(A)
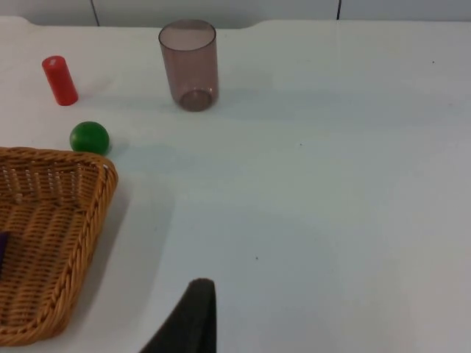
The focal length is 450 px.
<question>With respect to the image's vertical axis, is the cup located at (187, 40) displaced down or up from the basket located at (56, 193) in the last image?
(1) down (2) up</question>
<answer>2</answer>
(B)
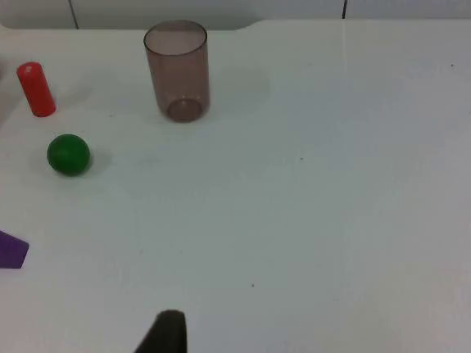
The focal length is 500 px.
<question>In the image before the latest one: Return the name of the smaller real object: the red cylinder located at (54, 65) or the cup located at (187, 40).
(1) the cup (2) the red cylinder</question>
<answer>2</answer>
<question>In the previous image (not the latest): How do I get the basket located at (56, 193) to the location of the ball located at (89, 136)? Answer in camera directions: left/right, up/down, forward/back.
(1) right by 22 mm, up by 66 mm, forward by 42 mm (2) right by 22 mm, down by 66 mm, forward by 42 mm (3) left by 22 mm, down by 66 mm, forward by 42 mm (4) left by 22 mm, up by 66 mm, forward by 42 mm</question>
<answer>1</answer>
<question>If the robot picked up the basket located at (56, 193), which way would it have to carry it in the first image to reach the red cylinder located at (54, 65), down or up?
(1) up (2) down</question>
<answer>1</answer>
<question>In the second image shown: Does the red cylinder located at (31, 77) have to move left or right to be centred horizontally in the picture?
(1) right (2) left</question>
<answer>1</answer>
